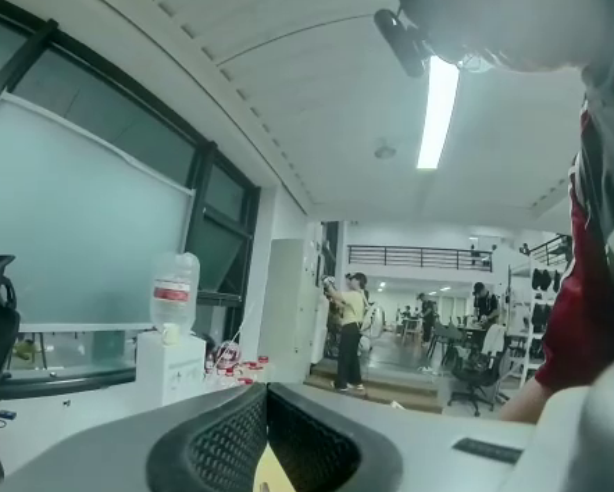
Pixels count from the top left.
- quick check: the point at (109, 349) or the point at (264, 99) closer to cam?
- The point at (109, 349)
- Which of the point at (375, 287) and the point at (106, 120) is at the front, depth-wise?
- The point at (106, 120)
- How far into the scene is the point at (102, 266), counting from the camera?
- Approximately 37.1 inches
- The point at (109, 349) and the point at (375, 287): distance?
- Approximately 231.4 inches
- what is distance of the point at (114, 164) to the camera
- Approximately 40.8 inches
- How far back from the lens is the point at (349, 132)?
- Approximately 85.0 inches
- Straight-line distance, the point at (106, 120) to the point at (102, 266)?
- Approximately 41.4 inches
